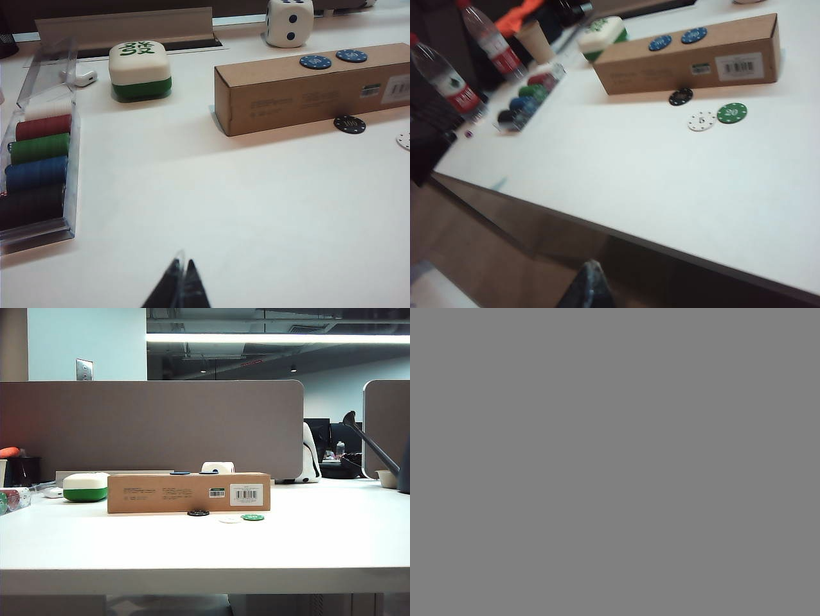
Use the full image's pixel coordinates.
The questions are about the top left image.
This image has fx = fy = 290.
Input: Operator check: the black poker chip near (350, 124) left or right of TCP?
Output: Right.
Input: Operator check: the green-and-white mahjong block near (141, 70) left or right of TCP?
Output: Left.
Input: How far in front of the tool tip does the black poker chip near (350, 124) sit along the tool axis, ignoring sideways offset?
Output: 28.8 centimetres.
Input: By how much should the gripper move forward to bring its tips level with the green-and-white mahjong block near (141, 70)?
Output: 34.9 centimetres.
